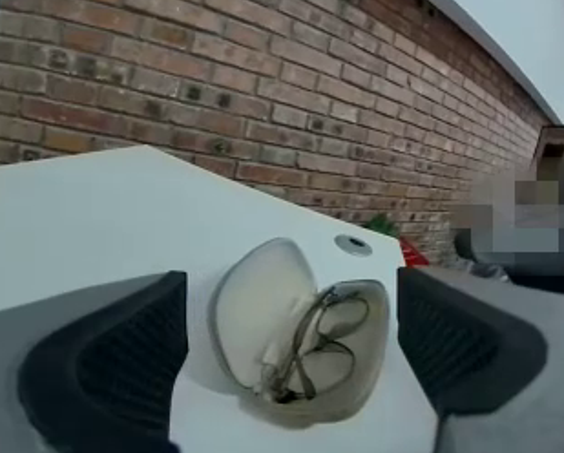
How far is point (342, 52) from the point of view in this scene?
68.2cm

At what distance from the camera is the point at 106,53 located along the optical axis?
0.478 m

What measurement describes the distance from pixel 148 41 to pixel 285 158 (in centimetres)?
48.2

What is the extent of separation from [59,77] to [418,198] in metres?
1.329

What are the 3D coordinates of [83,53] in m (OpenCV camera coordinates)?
(-0.457, -0.348, 0.458)

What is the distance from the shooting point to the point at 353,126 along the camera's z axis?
82.8 cm

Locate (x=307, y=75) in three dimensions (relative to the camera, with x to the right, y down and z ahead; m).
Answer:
(0.070, -0.416, 0.684)

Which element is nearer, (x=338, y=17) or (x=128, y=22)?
(x=128, y=22)

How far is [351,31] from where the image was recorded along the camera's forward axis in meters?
0.659

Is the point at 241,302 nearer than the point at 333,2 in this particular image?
Yes

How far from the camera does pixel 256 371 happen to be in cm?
20.2

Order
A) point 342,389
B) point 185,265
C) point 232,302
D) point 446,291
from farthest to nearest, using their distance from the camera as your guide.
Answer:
point 185,265, point 232,302, point 342,389, point 446,291

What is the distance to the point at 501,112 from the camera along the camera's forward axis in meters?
1.185

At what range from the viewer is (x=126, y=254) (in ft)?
0.968

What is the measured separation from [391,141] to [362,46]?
14.58 inches

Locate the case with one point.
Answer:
(302, 355)

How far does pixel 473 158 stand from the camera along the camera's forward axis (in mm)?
1232

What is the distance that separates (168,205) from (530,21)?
1705mm
